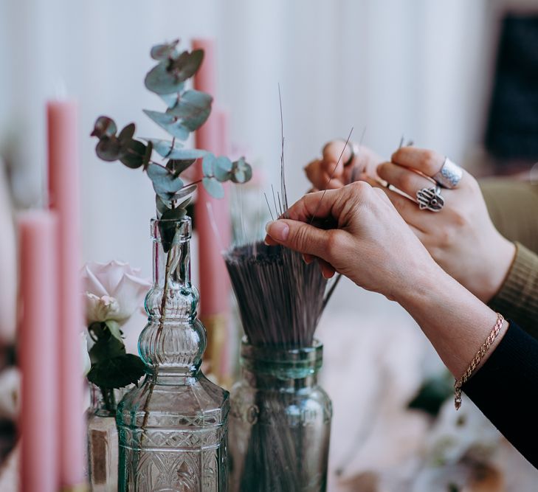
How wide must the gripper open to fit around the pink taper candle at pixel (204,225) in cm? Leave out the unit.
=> 2.4
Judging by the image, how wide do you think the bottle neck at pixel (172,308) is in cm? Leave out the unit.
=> 2.9
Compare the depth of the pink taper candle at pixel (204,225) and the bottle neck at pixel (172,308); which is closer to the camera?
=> bottle neck
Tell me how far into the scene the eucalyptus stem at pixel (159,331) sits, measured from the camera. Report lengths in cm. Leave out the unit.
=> 64.8
